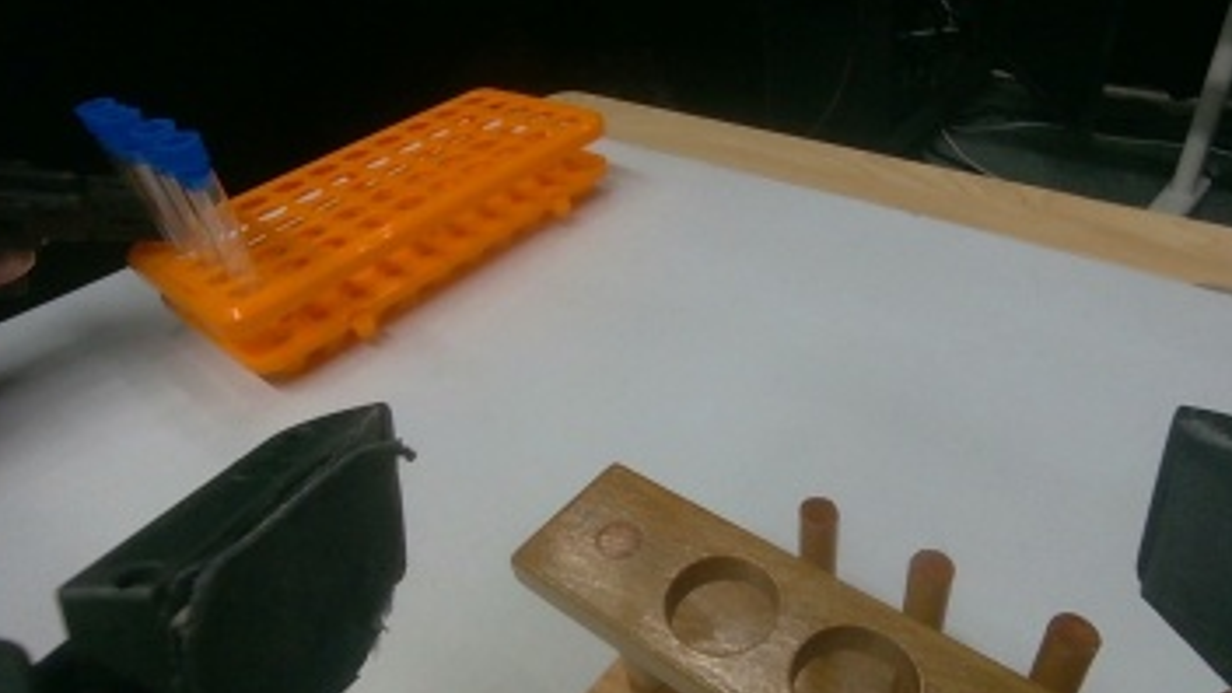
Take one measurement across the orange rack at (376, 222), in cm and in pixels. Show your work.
Physical size ≈ 24.0 cm
Edges: (191, 323), (598, 119)
Size in the image = √((598 − 191)² + (323 − 119)²) = 455 px
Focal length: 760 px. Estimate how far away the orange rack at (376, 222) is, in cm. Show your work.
Depth = focal length × physical size ÷ size in the image = 760 × 24.0 ÷ 455 = 40.1 cm
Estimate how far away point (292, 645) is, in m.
0.07
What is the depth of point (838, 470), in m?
0.29
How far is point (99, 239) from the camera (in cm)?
36.5
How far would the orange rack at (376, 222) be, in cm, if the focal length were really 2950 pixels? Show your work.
Depth = focal length × physical size ÷ size in the image = 2950 × 24.0 ÷ 455 = 155.6 cm
